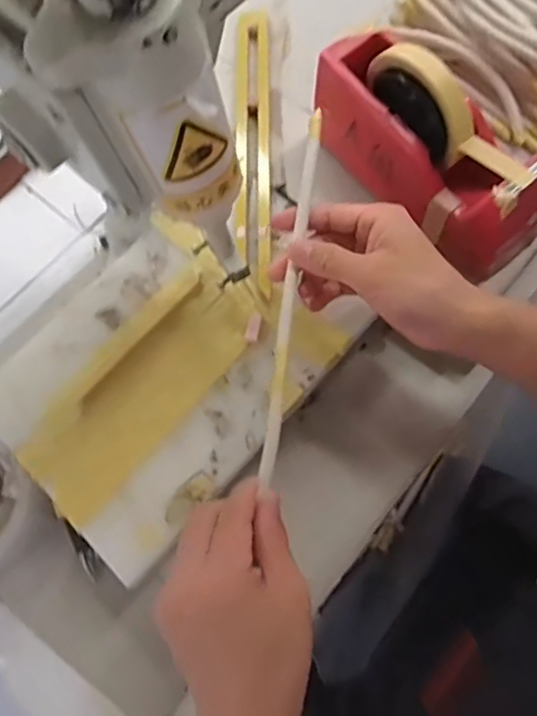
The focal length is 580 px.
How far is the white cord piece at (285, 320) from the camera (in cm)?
39.8
